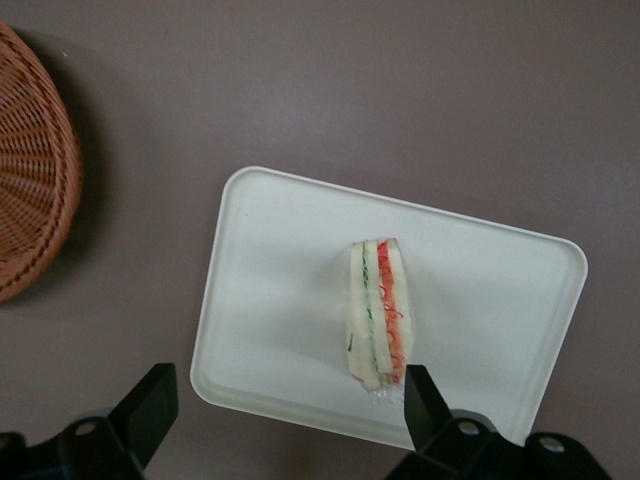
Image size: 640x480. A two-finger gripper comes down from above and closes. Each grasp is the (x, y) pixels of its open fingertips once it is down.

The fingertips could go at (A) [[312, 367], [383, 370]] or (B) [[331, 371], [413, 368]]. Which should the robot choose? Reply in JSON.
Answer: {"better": "B", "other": "finger_hits_object"}

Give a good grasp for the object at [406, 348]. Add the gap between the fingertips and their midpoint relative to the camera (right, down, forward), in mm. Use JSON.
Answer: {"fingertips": [[336, 368], [410, 368]], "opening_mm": 69, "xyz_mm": [47, 115, 362]}

